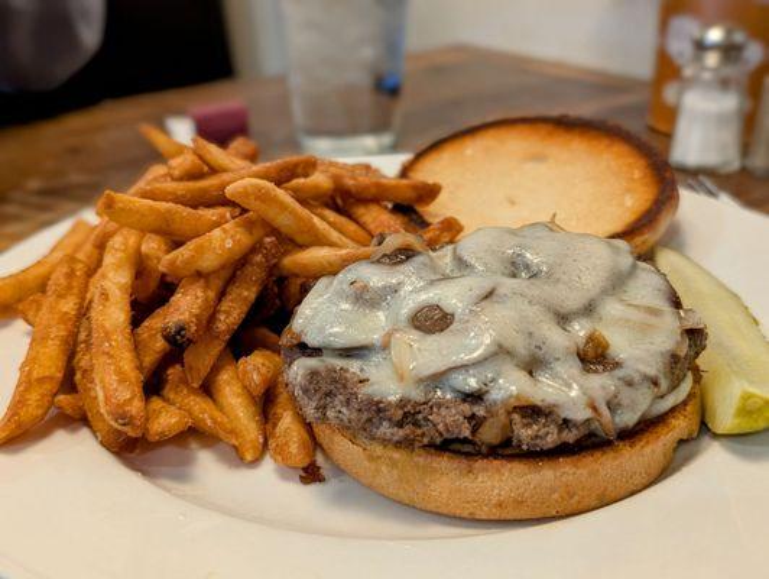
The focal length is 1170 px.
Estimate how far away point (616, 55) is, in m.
0.876
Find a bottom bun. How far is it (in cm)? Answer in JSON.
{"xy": [515, 471], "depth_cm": 32.8}
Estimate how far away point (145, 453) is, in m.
0.376
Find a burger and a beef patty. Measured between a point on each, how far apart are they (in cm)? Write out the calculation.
Burger: at (497, 371), depth ≈ 32.1 cm
Beef patty: at (445, 413), depth ≈ 32.2 cm
Difference across the image ≈ 1.8 cm
Depth difference = 32.2 − 32.1 = 0.1 cm
Straight-line distance = √(difference across the image² + depth difference²) = √(1.8² + 0.1²) = 1.8 cm
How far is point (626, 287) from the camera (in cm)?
35.3
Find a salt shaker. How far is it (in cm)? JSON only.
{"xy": [711, 103], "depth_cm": 62.2}
